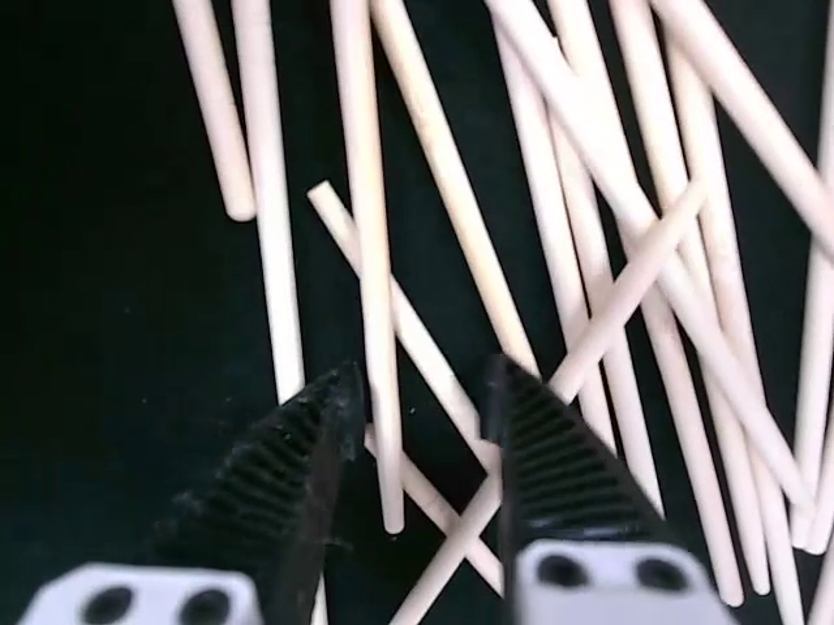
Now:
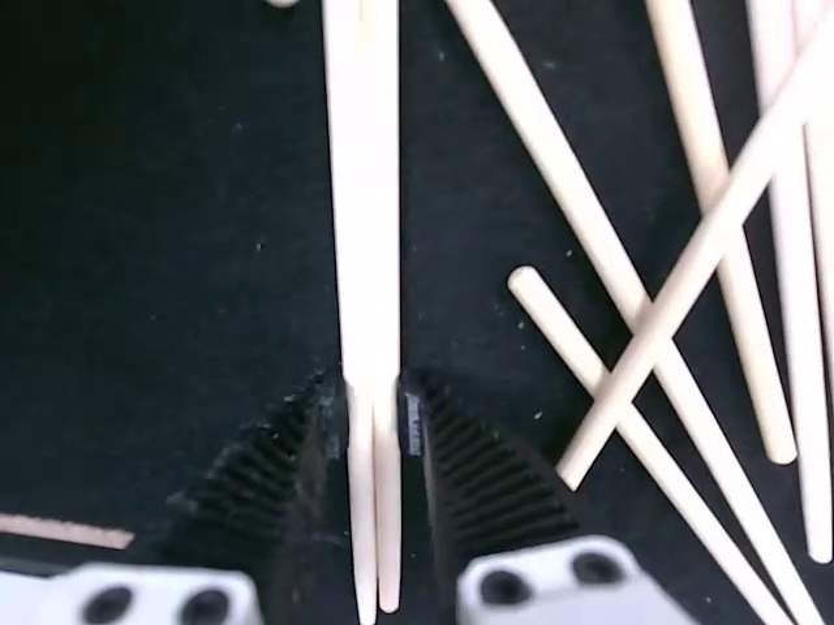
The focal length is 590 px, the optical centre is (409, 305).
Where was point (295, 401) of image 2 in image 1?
on the gripper
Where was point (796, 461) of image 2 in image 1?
hidden
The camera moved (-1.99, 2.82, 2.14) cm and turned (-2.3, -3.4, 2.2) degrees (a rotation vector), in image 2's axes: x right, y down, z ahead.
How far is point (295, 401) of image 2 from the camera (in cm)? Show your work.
In image 1: it moves with the camera, so can't triangulate
Depth: about 11.1 cm
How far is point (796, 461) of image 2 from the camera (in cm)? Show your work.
In image 1: hidden, so can't triangulate
Depth: about 13.4 cm
